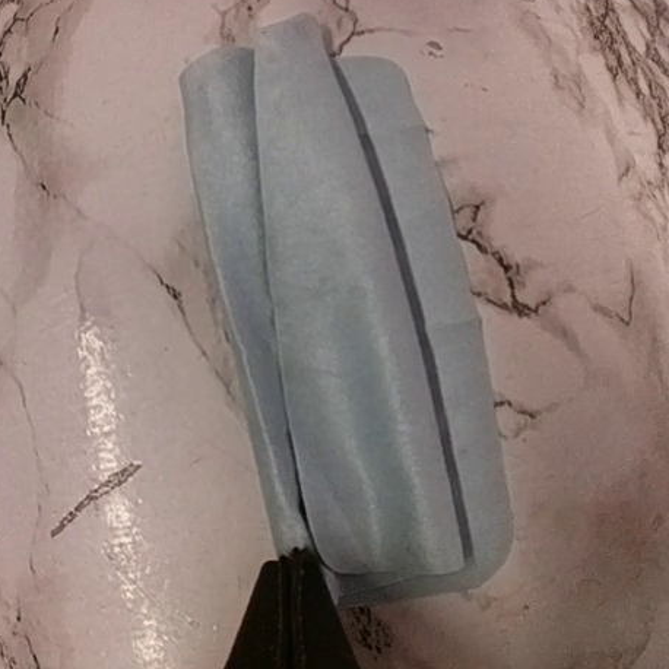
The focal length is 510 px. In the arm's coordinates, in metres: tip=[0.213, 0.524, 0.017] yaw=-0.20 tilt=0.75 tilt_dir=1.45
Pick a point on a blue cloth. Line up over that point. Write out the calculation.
Blue cloth: pixel (338, 317)
Where the gripper would land: (290, 579)
Gap right in the image ≈ 0.012 m
Gap up in the image ≈ 0.053 m
Image right, in the arm's axes = (cos(yaw), sin(yaw)) = (cos(-0.20), sin(-0.20)) = (0.980, -0.199)
Image up, in the arm's axes = (-sin(yaw), cos(yaw)) = (0.199, 0.980)
Move = gap right × image right + gap up × image up = 0.012 × (0.980, -0.199) + 0.053 × (0.199, 0.980) = (0.022, 0.050) m
Target = tip + move = (0.213, 0.524) + (0.022, 0.050) = (0.235, 0.574) m
Distance to move = √(0.022² + 0.050²) = 0.055 m
Already lined up (within 0.02 m)? 0.055 ≥ 0.02, so no
